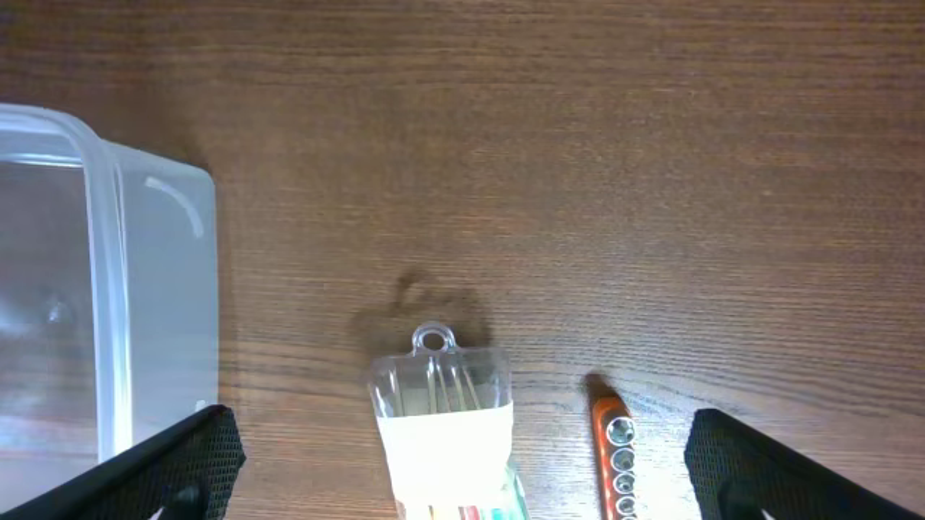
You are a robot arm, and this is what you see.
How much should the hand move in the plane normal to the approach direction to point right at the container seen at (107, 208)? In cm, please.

left by 11.3 cm, up by 2.4 cm

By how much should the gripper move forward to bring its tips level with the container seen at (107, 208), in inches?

around 2.7 in

